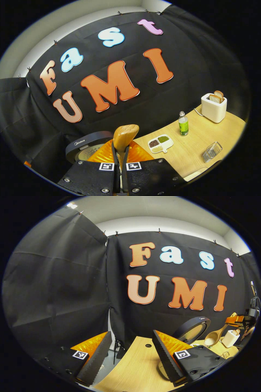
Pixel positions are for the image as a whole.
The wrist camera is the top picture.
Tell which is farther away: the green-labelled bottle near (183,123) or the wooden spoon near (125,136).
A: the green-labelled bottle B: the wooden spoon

A

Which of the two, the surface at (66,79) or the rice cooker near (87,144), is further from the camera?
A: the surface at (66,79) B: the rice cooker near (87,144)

A

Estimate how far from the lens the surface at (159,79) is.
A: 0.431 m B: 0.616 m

B

